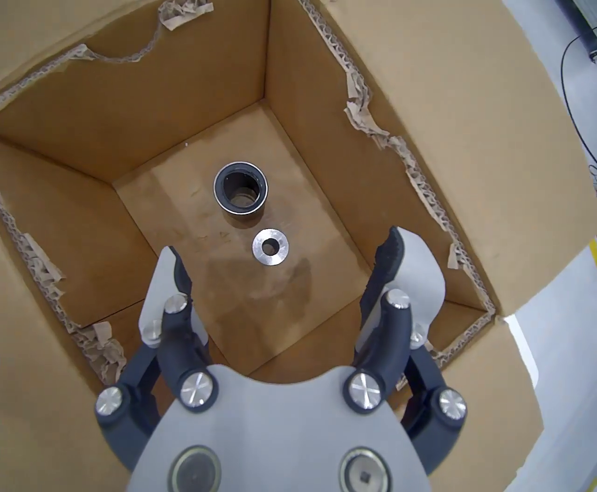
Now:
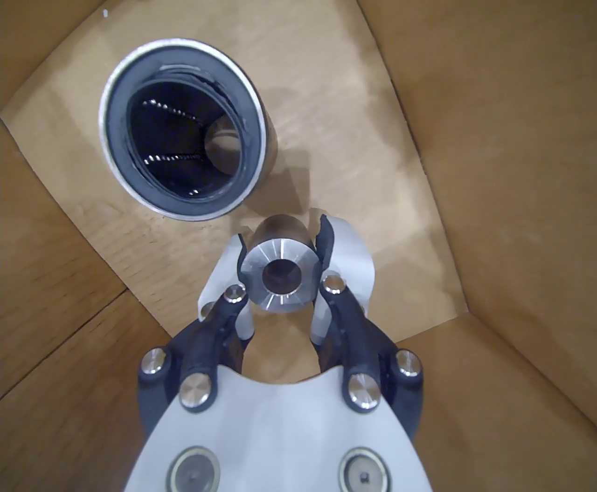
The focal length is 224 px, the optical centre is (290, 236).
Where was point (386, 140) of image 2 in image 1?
[313, 195]
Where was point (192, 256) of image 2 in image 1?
[219, 258]
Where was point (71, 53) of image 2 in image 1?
[166, 158]
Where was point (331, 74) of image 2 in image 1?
[286, 170]
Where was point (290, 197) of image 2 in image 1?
[272, 223]
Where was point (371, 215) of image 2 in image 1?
[312, 229]
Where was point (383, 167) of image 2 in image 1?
[314, 207]
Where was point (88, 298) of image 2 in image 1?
hidden
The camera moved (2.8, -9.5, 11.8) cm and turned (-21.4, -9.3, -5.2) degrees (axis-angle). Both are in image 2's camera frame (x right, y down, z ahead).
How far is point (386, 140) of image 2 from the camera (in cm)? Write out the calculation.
Match in image 1: (313, 195)
Lens distortion: small
Without the rotation = (313, 195) rotated by (21.4, 9.3, 5.2) degrees = (367, 99)
Disparity in y = 99 - 140 = -41 px
Pixels from centre = 99 - 236 = -137 px
Depth = (focal length × move down - pixels from centre × move ahead) / disparity = (224 × (-9.5) - (-137) × 11.8) / (-41) = (-2128 - (-1616.6)) / (-41) = -511.4 / (-41) = 12.5 cm
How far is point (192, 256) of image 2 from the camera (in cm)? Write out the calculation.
Match in image 1: (219, 258)
Lens distortion: small
Without the rotation = (219, 258) rotated by (21.4, 9.3, 5.2) degrees = (258, 168)
Disparity in y = 168 - 256 = -88 px
Pixels from centre = 168 - 236 = -68 px
Depth = (focal length × move down - pixels from centre × move ahead) / disparity = (224 × (-9.5) - (-68) × 11.8) / (-88) = (-2128 - (-802.4)) / (-88) = -1325.6 / (-88) = 15.1 cm
